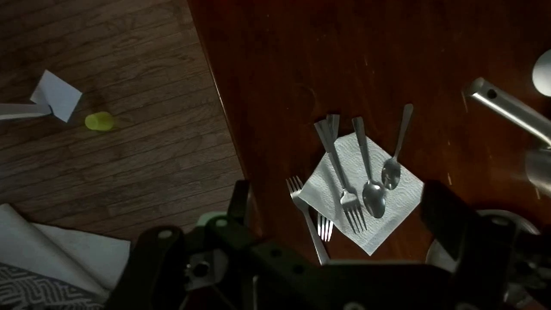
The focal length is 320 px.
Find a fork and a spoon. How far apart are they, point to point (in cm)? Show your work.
Fork: pixel (351, 205), depth ~ 50.0 cm
Spoon: pixel (373, 188), depth ~ 49.1 cm
Offset across the image ~ 4.3 cm
Depth offset = 50.0 - 49.1 = 0.9 cm
Straight-line distance = sqrt(offset across the image**2 + depth offset**2) = sqrt(4.3**2 + 0.9**2) = 4.4 cm
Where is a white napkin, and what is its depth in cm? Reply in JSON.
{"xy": [322, 190], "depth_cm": 48.8}
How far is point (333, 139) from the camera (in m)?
0.49
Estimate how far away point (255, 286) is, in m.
0.10
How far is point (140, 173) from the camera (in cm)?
135.2
